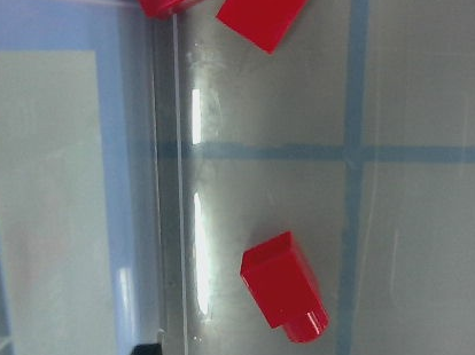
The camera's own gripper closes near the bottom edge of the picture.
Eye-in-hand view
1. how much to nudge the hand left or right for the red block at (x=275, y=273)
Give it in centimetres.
Left 1.6 cm.
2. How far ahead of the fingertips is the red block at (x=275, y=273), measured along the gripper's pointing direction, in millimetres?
121 mm.
